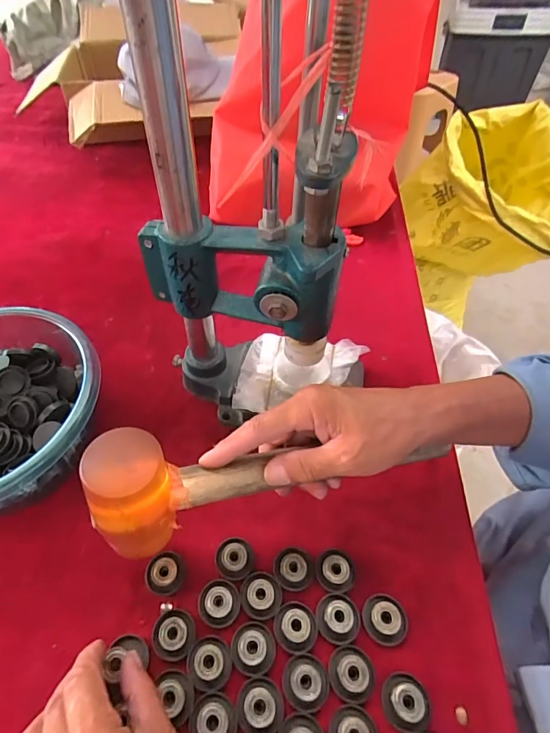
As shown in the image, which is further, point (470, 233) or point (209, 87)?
point (470, 233)

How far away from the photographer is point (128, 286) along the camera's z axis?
0.57 m

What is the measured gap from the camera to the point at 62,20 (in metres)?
1.01

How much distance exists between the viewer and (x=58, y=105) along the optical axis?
3.156 feet

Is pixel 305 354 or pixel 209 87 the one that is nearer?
pixel 305 354

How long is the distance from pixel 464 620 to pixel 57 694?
0.30m

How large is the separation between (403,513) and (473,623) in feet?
0.30

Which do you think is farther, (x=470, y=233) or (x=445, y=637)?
(x=470, y=233)

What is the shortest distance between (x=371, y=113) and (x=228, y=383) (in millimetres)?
473

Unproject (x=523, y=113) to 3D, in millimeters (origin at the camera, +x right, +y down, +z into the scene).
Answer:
(615, -644, 1071)

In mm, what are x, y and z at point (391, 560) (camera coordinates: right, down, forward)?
(96, 164, 375)

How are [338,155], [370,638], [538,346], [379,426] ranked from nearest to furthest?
[338,155] < [379,426] < [370,638] < [538,346]

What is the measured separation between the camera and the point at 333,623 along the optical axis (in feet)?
1.10

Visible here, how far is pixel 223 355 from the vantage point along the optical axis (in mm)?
454

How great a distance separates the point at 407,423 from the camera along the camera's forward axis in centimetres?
29.5

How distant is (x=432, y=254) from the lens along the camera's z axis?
113.3 cm

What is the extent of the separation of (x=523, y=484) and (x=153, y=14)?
470 millimetres

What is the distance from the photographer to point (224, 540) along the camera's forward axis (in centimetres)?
37.2

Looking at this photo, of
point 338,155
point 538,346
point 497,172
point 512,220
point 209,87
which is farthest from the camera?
point 538,346

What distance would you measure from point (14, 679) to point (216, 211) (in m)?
0.58

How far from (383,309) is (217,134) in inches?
14.02

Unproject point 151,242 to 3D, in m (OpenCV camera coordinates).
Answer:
(-0.102, -0.103, 0.326)

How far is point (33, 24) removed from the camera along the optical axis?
102.3 cm
